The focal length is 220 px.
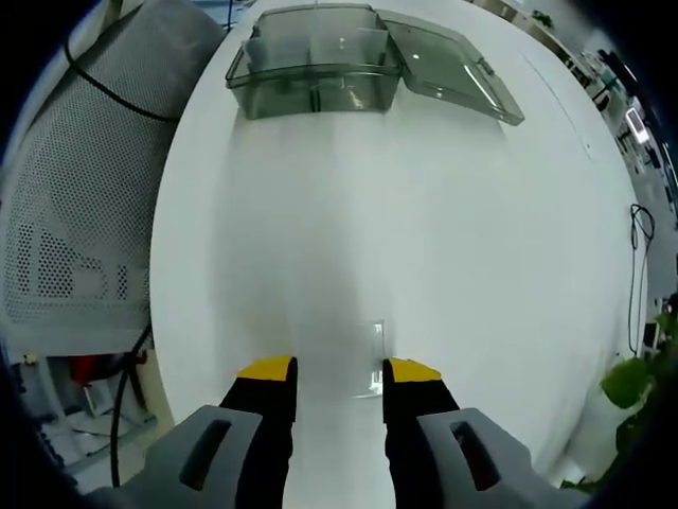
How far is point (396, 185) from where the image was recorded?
0.134m

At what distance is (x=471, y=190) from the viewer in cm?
13.5

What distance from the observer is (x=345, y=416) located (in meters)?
0.114

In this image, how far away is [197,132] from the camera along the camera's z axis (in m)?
0.140

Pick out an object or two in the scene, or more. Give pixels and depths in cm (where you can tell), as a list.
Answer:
- mesh chair (85, 160)
- small clear divider (369, 354)
- box (313, 89): 11.3 cm

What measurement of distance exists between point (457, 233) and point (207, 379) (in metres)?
0.191

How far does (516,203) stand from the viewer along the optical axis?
5.30 inches

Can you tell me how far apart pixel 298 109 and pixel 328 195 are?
73 millimetres

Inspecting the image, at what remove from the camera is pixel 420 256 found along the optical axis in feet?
0.420

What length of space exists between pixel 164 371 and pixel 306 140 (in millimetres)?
200

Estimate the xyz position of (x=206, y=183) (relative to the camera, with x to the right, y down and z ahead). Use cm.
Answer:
(-9.5, -5.4, 13.3)

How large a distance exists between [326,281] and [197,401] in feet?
0.428

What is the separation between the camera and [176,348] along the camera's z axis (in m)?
0.117

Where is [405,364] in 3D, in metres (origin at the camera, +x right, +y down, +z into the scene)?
(0.031, 0.049, 0.095)

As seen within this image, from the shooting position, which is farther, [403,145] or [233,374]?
[403,145]

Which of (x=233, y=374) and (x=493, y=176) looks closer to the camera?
(x=233, y=374)

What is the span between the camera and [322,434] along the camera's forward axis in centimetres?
11.2
